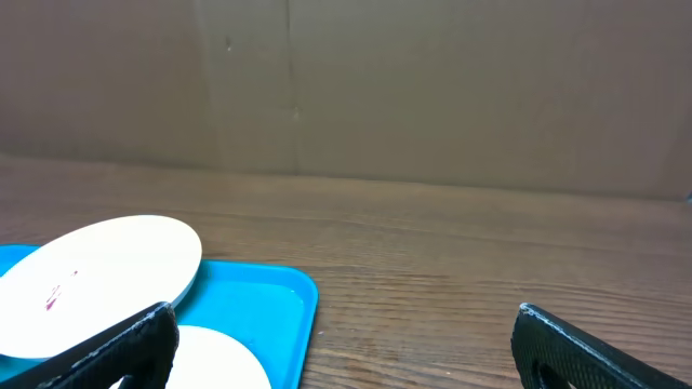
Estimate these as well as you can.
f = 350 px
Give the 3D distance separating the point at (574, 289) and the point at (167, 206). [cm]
54.8
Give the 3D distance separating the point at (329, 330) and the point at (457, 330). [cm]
11.9
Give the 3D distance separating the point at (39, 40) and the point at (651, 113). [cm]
99.5
